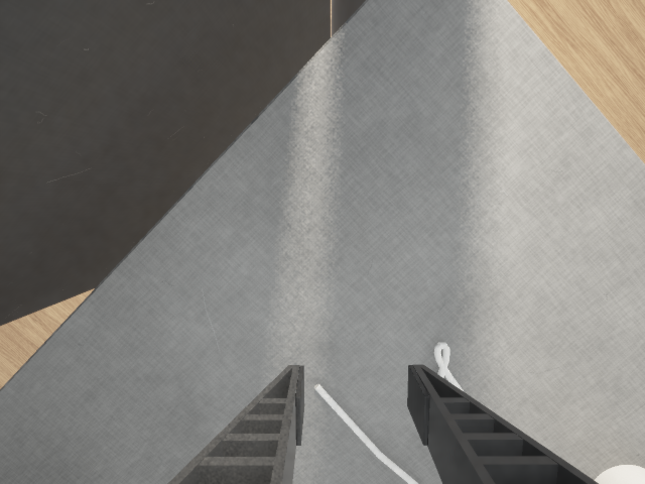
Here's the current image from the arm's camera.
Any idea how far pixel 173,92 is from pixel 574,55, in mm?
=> 1199 millimeters.
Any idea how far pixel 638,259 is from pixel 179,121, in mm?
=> 441 millimeters.
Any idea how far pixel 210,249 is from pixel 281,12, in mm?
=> 293 millimeters.
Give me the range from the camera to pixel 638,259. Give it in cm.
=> 22.9 centimeters.
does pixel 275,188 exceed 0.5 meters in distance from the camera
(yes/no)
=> No.
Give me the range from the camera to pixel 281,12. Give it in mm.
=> 364 millimeters.
